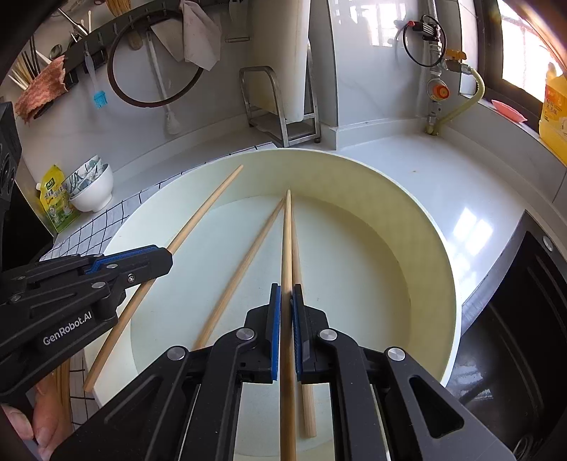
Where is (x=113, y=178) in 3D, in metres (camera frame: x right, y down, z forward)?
(-0.464, -0.172, 0.438)

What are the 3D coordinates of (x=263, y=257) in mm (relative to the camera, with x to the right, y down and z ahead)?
(-19, 14, 202)

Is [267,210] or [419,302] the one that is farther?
[267,210]

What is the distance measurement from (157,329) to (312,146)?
393 millimetres

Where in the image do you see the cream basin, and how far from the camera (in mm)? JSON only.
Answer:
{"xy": [436, 255], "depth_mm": 125}

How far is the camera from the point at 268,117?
0.49 metres

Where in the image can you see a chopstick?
[286,248]

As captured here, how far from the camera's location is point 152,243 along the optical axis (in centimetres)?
21.7

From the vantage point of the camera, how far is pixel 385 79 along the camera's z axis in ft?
1.02

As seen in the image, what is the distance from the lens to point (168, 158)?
0.48 m

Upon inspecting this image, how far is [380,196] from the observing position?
18.3 centimetres

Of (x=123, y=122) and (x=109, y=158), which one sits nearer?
(x=123, y=122)

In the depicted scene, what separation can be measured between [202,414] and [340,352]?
0.166 ft

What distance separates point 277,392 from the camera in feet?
0.41

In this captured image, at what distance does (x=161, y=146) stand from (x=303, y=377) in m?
0.59

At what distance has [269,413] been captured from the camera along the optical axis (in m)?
0.11

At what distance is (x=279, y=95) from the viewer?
0.985 ft

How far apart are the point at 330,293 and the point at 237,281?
0.08 meters

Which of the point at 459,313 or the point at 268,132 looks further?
the point at 268,132
